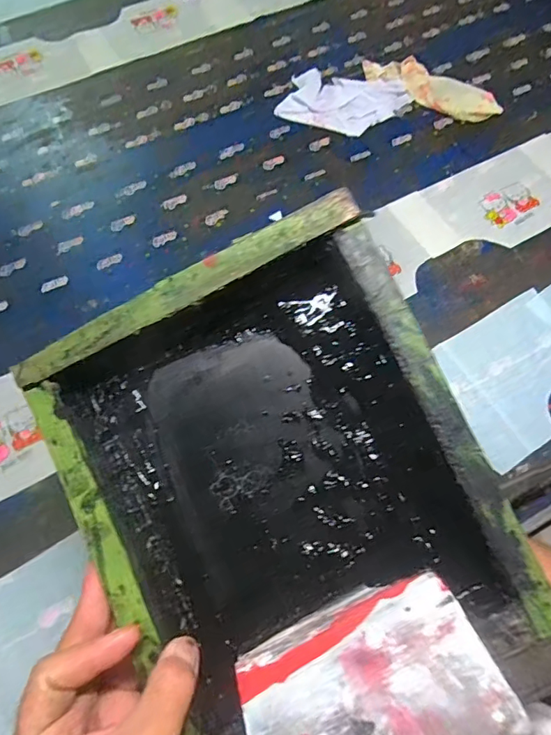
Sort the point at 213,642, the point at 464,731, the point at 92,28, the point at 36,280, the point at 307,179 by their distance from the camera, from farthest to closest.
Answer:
the point at 92,28
the point at 307,179
the point at 36,280
the point at 213,642
the point at 464,731

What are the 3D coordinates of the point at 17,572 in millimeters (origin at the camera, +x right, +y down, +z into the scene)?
(-245, 195, 465)

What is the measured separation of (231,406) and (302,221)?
4.88 inches

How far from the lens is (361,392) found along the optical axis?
0.303 metres

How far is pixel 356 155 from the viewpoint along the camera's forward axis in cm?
70.7

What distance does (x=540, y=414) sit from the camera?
54.8cm

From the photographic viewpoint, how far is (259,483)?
1.024ft

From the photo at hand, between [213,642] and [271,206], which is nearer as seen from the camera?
[213,642]

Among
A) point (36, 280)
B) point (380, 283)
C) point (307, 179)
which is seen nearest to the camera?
point (380, 283)

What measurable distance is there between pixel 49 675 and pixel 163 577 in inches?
3.05

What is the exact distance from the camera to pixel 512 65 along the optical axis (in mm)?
795

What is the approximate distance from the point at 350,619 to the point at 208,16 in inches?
38.31

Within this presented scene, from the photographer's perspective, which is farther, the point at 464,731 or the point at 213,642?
the point at 213,642

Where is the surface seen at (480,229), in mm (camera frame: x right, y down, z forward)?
(274, -184, 652)

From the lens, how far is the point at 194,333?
319mm

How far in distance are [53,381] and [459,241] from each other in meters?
0.535

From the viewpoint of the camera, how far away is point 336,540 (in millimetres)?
303

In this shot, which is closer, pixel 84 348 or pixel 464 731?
pixel 464 731

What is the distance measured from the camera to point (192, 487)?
31.7 cm

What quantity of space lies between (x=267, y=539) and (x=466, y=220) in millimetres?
532

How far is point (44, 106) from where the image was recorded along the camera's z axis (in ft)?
2.488

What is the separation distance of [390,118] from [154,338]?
0.605m

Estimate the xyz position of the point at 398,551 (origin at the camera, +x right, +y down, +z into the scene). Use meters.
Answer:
(0.073, 0.110, 0.291)
